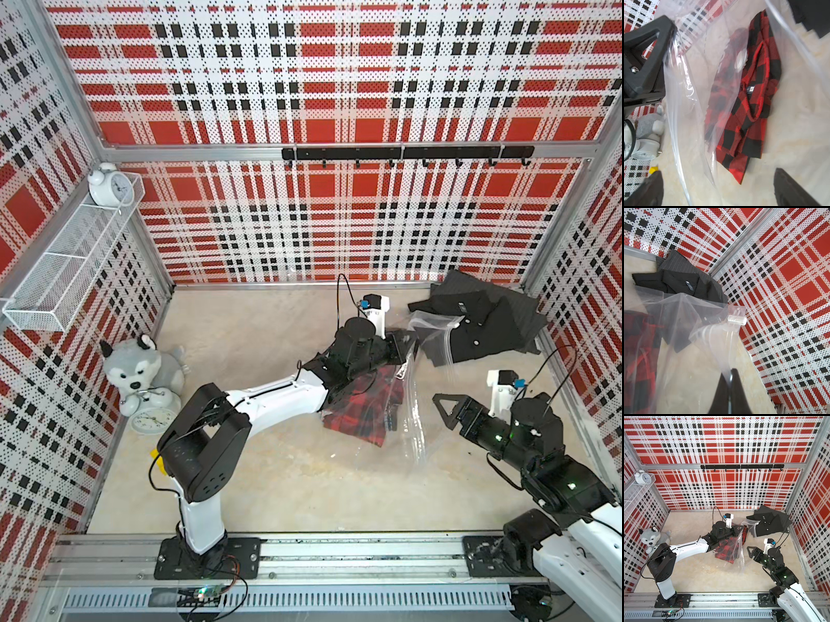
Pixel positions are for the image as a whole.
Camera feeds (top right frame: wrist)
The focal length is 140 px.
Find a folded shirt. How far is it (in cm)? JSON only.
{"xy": [751, 99], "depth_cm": 29.3}
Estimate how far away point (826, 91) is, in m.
0.223
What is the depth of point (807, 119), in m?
0.234
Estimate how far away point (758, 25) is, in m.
0.330
